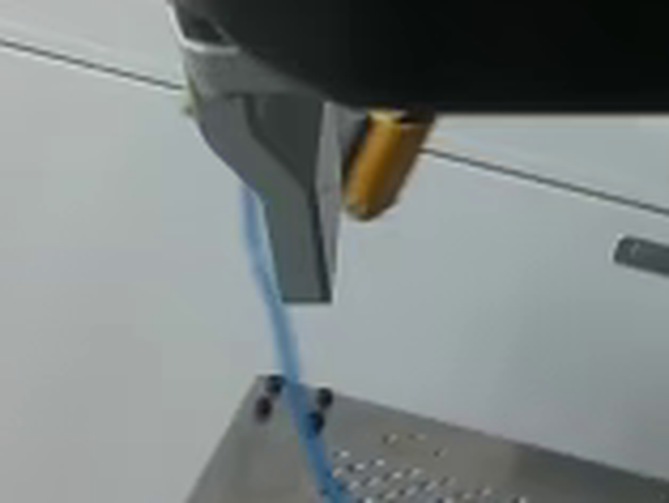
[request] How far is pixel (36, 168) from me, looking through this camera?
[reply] roughly 1.23 m
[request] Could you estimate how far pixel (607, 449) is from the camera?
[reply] roughly 1.24 m
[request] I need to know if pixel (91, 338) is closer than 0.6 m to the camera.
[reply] no
